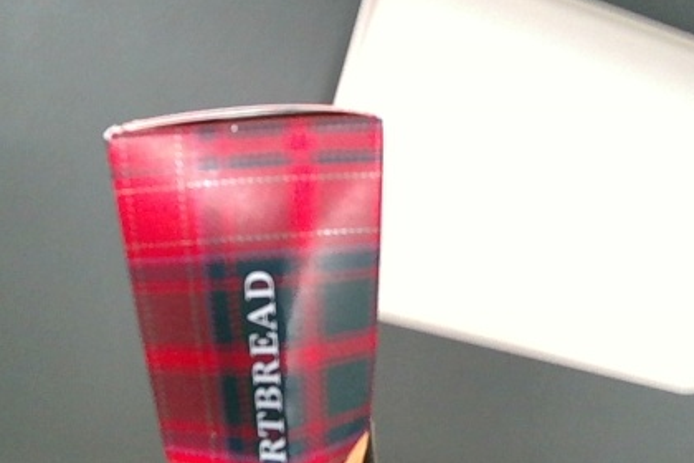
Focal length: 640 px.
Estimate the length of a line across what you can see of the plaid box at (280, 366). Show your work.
Physical size: about 3.9 cm
Edge pixels: (149, 366), (372, 366)
Apparent size = 372 - 149 = 223 px
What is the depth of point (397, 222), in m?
0.49
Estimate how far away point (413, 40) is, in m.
0.46
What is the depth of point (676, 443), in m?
0.55
